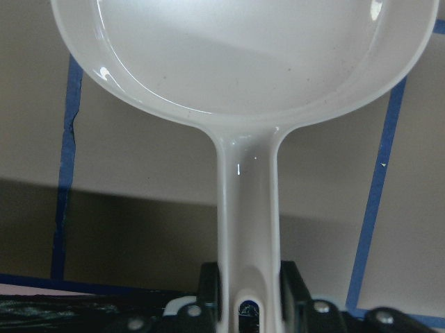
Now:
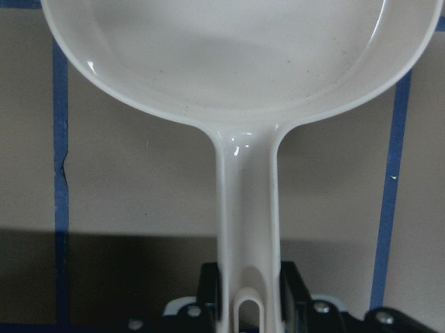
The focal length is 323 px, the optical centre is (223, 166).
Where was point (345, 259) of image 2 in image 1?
[331, 237]
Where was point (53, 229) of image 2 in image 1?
[56, 184]
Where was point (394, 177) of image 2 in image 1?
[384, 165]
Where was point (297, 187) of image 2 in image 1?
[294, 165]
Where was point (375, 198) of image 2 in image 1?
[364, 182]
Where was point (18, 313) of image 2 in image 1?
[13, 264]
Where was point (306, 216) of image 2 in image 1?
[300, 193]
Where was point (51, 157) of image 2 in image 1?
[62, 114]
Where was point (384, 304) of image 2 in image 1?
[363, 282]
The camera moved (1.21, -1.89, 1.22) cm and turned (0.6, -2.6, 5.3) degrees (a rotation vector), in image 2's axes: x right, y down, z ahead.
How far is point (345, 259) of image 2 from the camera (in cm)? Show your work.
In image 1: (331, 237)
Lens distortion: small
With the camera's turn undone = (331, 237) rotated by (-0.6, 2.6, -5.3) degrees = (354, 231)
Shift in y = 231 − 259 = -28 px
Pixels from centre = 231 − 166 = 65 px
Depth = (focal length × move down − pixels from centre × move ahead) ÷ shift = (323 × (-1.89) − 65 × 1.22) ÷ (-28) = (-610.47 − 79.3) ÷ (-28) = -689.77 ÷ (-28) = 24.6 cm
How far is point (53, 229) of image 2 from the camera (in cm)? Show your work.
In image 1: (56, 184)
Lens distortion: small
With the camera's turn undone = (56, 184) rotated by (-0.6, 2.6, -5.3) degrees = (76, 201)
Shift in y = 201 − 229 = -28 px
Pixels from centre = 201 − 166 = 35 px
Depth = (focal length × move down − pixels from centre × move ahead) ÷ shift = (323 × (-1.89) − 35 × 1.22) ÷ (-28) = (-610.47 − 42.7) ÷ (-28) = -653.17 ÷ (-28) = 23.3 cm
